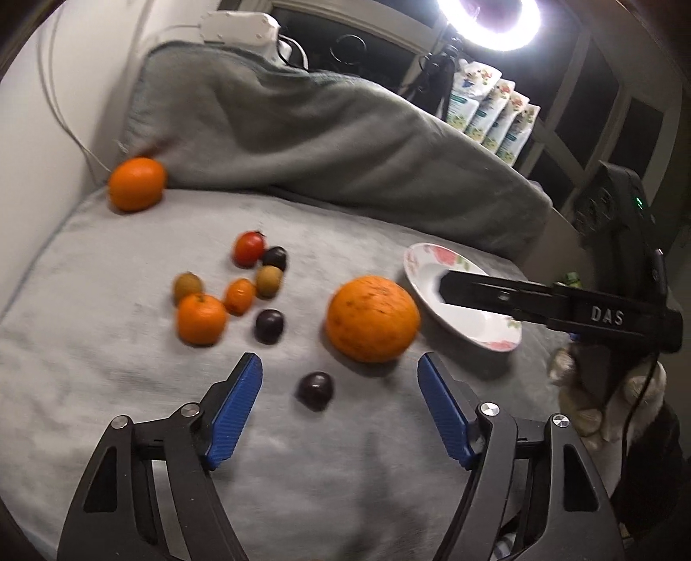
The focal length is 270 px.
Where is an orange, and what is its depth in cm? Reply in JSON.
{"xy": [372, 318], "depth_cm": 17.9}
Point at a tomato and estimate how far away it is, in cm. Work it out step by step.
Position in the image: (250, 246)
Edges: (249, 231), (249, 267)
Size in the image = 267 - 231 = 36 px
Physical size ~ 3.4 cm
Depth = focal length * physical size / size in the image = 270 * 3.4 / 36 = 25.5 cm
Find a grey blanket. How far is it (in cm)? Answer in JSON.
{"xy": [229, 121], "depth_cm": 28.0}
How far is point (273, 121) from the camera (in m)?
0.285
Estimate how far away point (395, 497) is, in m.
0.128
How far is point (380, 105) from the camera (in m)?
0.305
